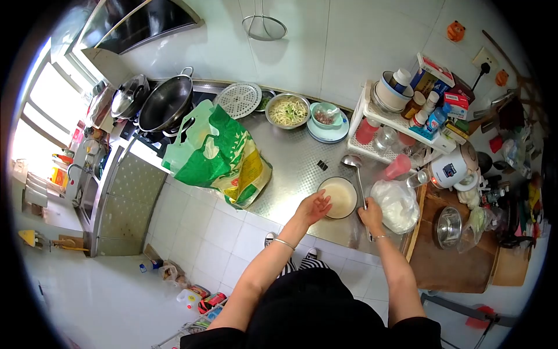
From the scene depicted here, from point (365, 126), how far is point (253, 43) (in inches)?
22.08

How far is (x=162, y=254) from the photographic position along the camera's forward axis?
4.359 ft

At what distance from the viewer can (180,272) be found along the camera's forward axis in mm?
1224

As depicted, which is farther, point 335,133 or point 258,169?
point 335,133

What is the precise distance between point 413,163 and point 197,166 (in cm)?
84.8

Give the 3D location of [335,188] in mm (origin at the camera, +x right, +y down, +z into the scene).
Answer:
(188, 35, 640)

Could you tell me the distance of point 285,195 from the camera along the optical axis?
1.245 metres

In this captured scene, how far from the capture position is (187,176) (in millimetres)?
313

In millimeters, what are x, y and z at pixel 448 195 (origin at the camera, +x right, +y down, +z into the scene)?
(794, 81, 584)

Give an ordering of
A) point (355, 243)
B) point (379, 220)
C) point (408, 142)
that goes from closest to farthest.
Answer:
point (379, 220) → point (408, 142) → point (355, 243)

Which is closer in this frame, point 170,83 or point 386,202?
point 386,202

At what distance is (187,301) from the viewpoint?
0.975 meters

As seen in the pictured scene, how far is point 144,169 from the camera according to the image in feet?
3.734

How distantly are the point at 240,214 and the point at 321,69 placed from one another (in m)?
1.231

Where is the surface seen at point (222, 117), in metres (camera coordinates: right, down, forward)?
(-0.136, -0.136, 0.364)

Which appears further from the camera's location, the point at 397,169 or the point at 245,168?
the point at 397,169

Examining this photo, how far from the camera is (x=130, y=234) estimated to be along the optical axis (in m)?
1.119

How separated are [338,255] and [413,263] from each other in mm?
803

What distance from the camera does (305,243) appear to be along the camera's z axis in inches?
52.81

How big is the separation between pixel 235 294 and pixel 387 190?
22.75 inches

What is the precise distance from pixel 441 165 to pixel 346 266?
1.063 meters

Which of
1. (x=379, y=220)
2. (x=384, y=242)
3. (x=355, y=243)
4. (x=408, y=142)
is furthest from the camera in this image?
(x=355, y=243)

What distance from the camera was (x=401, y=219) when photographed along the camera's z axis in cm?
53.8
